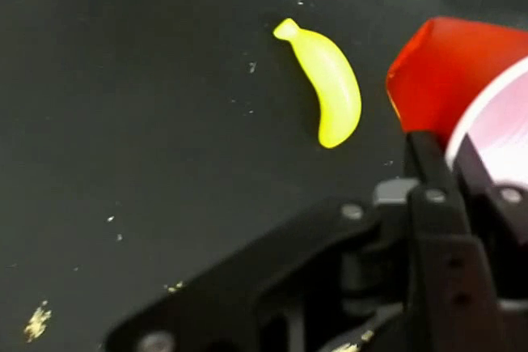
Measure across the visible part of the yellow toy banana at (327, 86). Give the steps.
True span ≈ 8.5 cm
Opposite edges: (303, 28), (349, 137)
Apparent span = √((349 − 303)² + (137 − 28)²) = 118 px
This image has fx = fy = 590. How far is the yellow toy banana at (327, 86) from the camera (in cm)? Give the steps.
Distance from the camera = focal length × true span / apparent span = 590 × 8.5 / 118 = 42.5 cm
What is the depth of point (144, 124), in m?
0.429
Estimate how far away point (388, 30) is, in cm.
42.1
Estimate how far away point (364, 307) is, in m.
0.124
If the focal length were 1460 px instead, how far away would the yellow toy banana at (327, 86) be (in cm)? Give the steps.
Distance from the camera = focal length × true span / apparent span = 1460 × 8.5 / 118 = 105.2 cm
